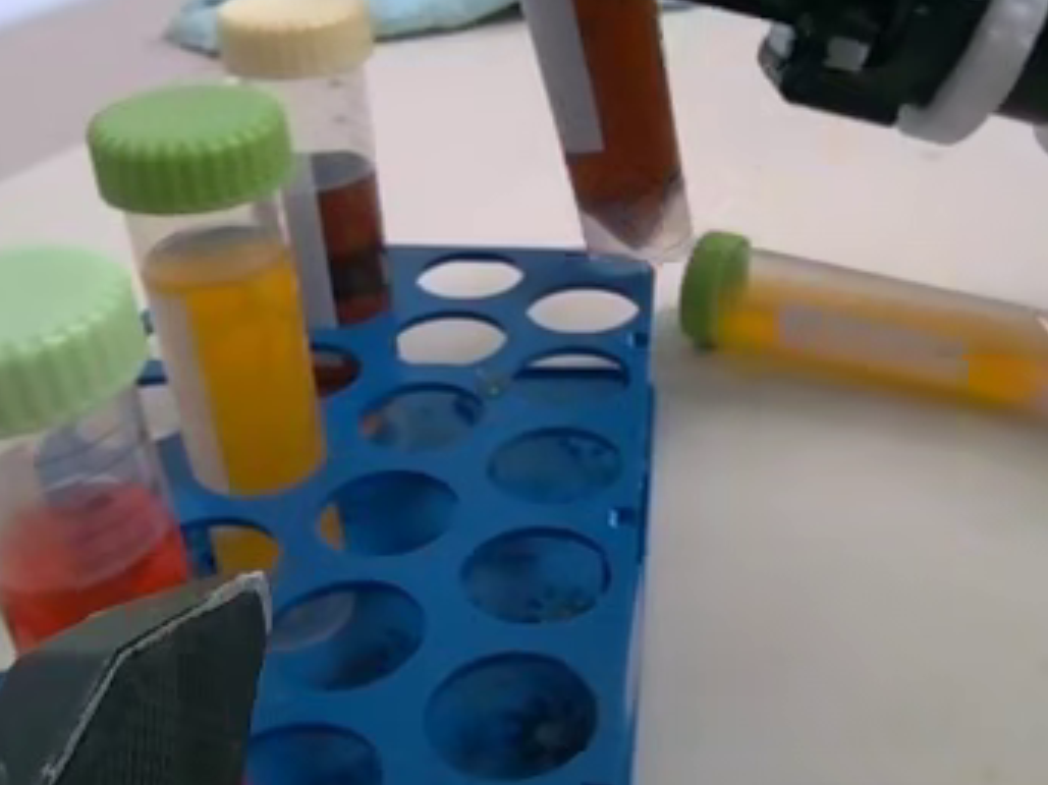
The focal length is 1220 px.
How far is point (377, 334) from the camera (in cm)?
29.8
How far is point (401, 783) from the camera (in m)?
0.181
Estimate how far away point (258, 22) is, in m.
0.256
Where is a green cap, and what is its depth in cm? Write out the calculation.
Location: (716, 288)
Endpoints: (686, 332), (734, 237)
Apparent size = √((734 - 686)² + (332 - 237)²) = 106 px
True size ≈ 3.1 cm
Depth = focal length × true size / apparent size = 1220 × 3.1 / 106 = 35.7 cm
